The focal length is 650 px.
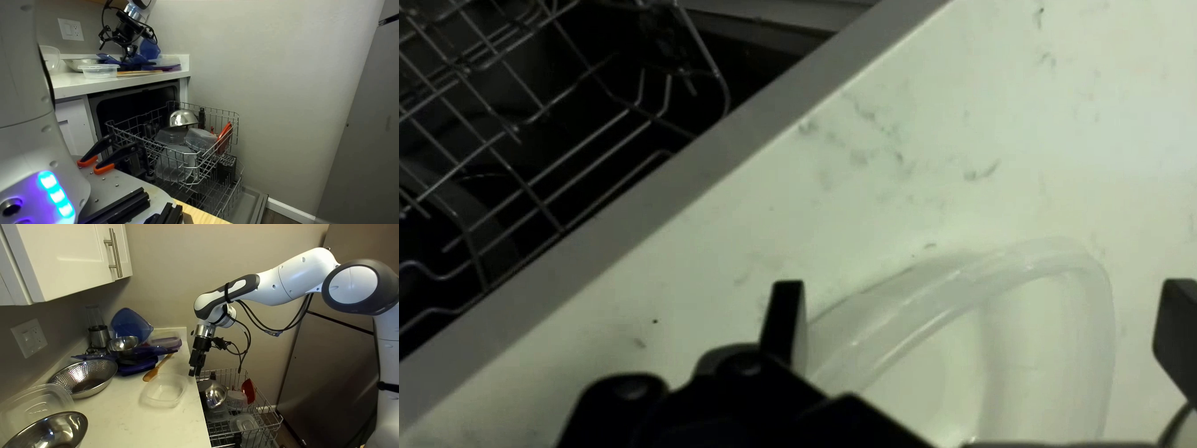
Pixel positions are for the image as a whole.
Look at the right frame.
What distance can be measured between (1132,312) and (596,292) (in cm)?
32.6

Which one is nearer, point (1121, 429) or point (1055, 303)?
point (1055, 303)

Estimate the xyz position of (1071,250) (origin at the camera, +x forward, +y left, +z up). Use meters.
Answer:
(0.325, -0.142, -0.014)

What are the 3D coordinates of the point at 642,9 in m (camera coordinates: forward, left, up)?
(0.408, 0.092, 0.129)

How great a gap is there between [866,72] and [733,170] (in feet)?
0.199

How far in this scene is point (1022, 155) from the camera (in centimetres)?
29.1

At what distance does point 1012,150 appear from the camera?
287mm

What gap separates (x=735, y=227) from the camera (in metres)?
0.226

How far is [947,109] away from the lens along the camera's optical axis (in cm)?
25.9

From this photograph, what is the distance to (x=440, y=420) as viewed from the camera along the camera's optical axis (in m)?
0.196

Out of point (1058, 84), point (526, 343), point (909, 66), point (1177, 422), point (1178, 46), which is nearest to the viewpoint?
point (526, 343)

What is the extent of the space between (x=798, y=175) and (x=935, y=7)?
85 millimetres

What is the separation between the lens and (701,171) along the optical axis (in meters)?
0.230

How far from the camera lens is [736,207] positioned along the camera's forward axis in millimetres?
225

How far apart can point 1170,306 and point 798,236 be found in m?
0.130

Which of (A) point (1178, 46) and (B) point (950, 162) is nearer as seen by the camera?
(B) point (950, 162)

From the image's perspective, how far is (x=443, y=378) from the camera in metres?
0.201

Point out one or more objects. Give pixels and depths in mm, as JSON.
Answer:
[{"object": "bowl", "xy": [1087, 343], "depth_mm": 368}]
